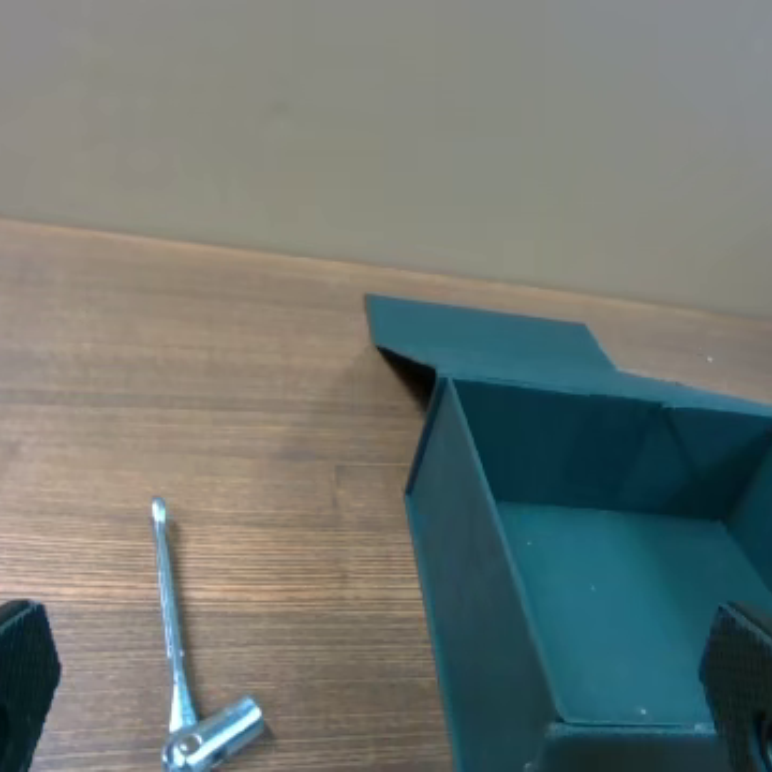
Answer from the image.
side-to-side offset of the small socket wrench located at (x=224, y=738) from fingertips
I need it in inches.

Just about 2.1in left.

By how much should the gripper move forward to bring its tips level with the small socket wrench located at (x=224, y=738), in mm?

Close to 90mm.

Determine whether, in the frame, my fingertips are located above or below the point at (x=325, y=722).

In the frame, the fingertips are above the point at (x=325, y=722).

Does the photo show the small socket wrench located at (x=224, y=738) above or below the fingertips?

In the photo, the small socket wrench located at (x=224, y=738) is below the fingertips.

